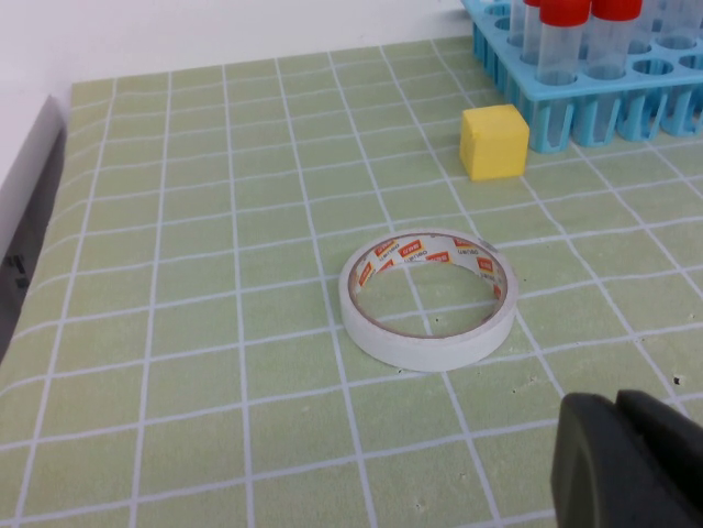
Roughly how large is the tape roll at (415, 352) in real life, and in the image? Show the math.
True size ≈ 9.1 cm
Opposite edges: (341, 300), (516, 300)
Size in pixels = 516 − 341 = 175 px
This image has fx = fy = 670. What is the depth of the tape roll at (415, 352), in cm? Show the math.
Depth = focal length × true size / size in pixels = 670 × 9.1 / 175 = 34.8 cm
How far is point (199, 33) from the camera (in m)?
0.635
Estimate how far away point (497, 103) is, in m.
0.554
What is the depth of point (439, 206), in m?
0.447
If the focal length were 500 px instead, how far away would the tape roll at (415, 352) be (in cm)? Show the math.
Depth = focal length × true size / size in pixels = 500 × 9.1 / 175 = 26.0 cm
